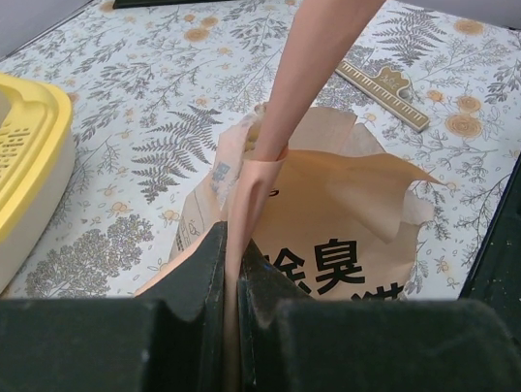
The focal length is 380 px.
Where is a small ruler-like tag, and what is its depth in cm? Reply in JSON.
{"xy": [383, 87], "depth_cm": 47.6}
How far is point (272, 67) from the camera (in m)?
0.536
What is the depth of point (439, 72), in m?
0.503
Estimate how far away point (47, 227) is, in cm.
40.3
